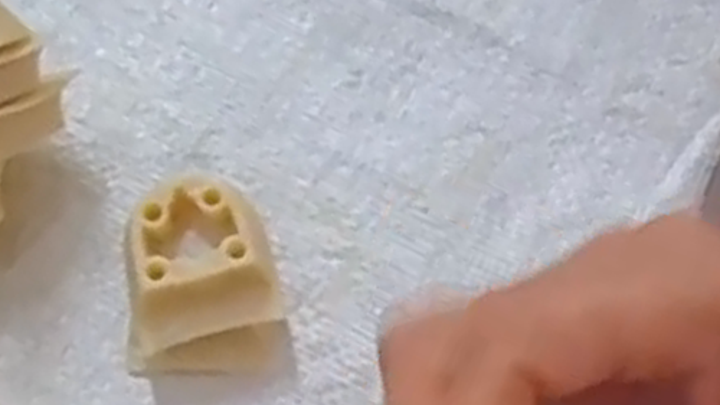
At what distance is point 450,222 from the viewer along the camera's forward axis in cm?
33.6

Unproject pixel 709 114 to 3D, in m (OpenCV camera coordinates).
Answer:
(0.108, -0.027, 0.353)

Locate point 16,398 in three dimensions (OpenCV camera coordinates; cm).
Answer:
(-9.3, 5.3, 31.0)

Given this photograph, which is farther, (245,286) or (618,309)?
(245,286)

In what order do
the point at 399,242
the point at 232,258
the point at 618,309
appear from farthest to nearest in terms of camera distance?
the point at 399,242
the point at 232,258
the point at 618,309

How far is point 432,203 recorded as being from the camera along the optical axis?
1.111 ft

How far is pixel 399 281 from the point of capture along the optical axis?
326mm

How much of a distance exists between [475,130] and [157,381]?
121mm

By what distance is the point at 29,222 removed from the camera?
0.335m

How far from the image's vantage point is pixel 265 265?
0.986ft

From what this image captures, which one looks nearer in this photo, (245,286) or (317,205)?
(245,286)

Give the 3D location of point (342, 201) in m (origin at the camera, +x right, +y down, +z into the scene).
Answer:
(-0.005, 0.000, 0.339)

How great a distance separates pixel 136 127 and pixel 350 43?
0.241 feet

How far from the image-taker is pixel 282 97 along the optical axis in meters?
0.357

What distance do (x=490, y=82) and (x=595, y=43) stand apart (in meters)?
0.037

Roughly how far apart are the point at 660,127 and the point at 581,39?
3.9cm

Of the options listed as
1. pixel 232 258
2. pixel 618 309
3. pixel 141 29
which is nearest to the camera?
pixel 618 309

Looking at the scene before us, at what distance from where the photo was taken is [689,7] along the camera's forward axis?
0.372m

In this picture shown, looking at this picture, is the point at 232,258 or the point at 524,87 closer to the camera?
the point at 232,258

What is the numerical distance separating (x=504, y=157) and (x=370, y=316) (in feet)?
0.218

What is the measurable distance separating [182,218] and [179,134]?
0.051 metres

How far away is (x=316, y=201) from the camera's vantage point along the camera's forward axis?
0.340m

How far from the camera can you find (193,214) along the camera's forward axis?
0.305 meters
